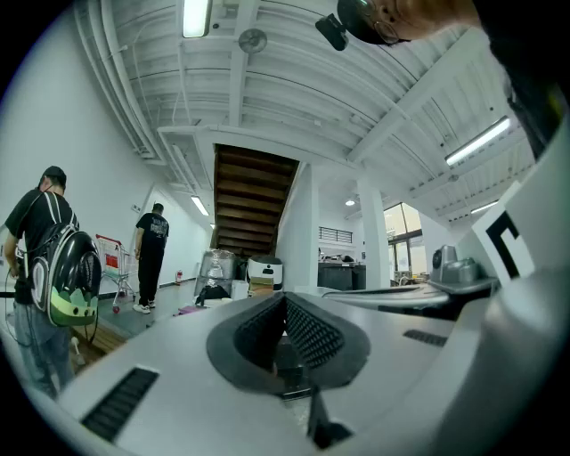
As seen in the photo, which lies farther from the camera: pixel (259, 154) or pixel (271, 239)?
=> pixel (271, 239)
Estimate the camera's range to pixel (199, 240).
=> approximately 4.7 metres
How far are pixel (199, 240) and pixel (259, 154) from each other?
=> approximately 4.4 metres
